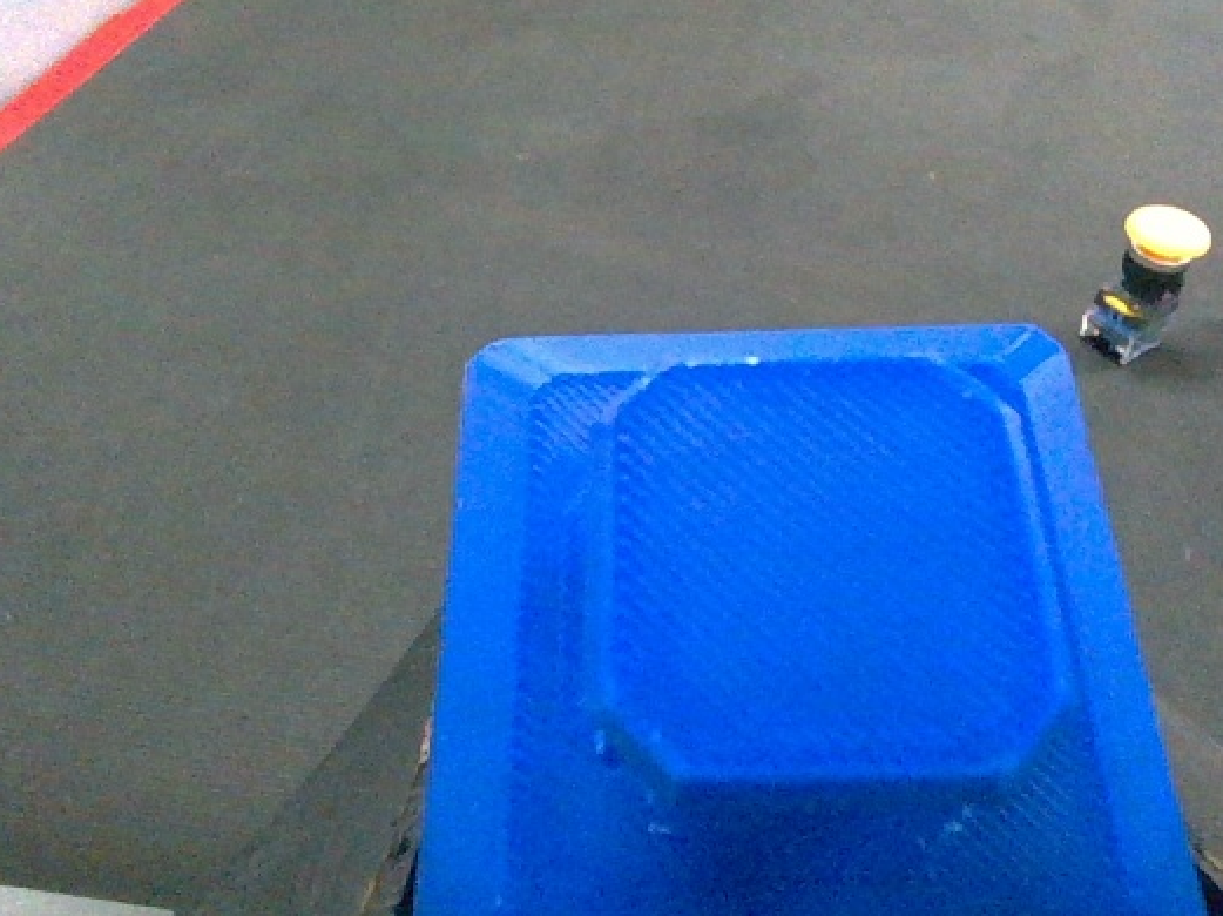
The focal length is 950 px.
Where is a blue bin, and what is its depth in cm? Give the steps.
Position in the image: (792, 651)
Endpoints: (444, 621), (1130, 621)
Size in pixels = 1130 - 444 = 686 px
True size ~ 4.6 cm
Depth = focal length * true size / size in pixels = 950 * 4.6 / 686 = 6.4 cm
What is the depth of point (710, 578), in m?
0.062
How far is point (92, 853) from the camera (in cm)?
33.2
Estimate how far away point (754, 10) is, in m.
0.848
